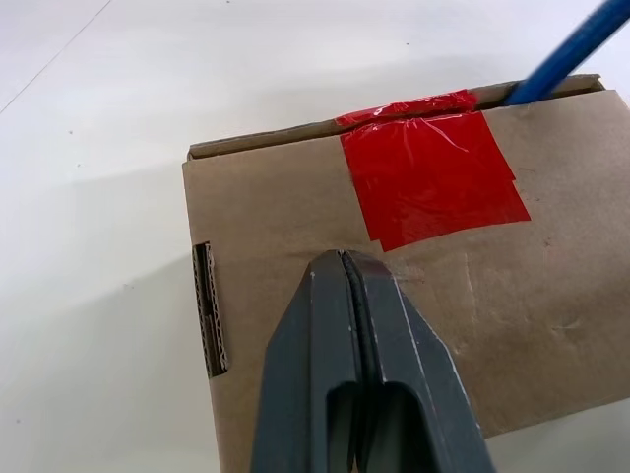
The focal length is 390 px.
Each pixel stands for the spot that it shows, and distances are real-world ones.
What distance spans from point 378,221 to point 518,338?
4.6 cm

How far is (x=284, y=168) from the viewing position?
11.4cm

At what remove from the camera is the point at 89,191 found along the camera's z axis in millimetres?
169

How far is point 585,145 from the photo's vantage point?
0.396 ft

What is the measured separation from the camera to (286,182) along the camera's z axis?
0.367 feet

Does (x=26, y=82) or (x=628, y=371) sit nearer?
(x=628, y=371)

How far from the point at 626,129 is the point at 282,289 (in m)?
0.121

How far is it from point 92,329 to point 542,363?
14.7 cm

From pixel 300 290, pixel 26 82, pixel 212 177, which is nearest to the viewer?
pixel 300 290

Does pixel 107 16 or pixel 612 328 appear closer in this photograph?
pixel 612 328

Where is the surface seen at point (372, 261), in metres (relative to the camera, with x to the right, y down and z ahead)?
(0.014, 0.006, 0.092)

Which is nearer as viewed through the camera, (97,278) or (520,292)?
(520,292)

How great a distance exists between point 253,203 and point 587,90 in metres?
0.123

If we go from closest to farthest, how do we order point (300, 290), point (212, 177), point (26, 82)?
point (300, 290) → point (212, 177) → point (26, 82)

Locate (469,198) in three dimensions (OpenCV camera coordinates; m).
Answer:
(0.045, -0.011, 0.112)

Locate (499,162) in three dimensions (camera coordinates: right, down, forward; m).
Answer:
(0.056, -0.023, 0.118)

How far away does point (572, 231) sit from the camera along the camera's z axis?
11.0 centimetres

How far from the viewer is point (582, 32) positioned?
108 millimetres

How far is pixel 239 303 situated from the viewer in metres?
0.099

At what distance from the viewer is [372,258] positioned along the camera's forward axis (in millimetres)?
95

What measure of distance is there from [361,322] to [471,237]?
0.056m

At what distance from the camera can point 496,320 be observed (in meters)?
0.098
